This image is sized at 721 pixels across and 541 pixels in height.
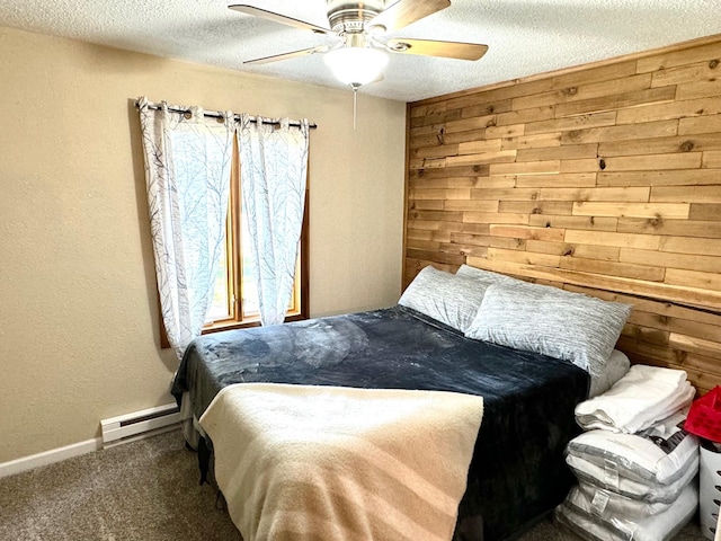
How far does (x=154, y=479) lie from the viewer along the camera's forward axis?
2283 millimetres

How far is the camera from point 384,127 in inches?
138

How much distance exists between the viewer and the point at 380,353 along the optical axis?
2.31 metres

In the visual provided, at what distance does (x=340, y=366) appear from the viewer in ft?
6.95

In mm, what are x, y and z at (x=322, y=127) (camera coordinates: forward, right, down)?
(3158, -272, -1028)

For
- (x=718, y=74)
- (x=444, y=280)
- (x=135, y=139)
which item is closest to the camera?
(x=718, y=74)

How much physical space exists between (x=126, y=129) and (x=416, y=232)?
7.31 feet

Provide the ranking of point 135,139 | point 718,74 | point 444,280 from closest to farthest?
point 718,74 < point 135,139 < point 444,280

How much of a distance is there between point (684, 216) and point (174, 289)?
2801 mm

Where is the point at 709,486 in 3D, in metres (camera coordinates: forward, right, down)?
(1.91, 1.52, 0.94)

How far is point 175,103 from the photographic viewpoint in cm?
258

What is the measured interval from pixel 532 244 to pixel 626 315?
0.77 metres

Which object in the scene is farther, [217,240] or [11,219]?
[217,240]

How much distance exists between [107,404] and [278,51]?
2240 millimetres

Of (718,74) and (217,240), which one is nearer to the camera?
(718,74)

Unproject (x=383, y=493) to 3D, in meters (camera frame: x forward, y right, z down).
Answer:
(1.45, 0.08, 0.73)

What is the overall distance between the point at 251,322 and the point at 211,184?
974mm

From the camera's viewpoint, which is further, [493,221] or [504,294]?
[493,221]

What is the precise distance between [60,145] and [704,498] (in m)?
3.51

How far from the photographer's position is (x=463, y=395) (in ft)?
5.98

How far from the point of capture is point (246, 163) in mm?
2809

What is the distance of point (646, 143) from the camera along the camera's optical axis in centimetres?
232

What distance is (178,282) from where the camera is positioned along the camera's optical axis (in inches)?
104
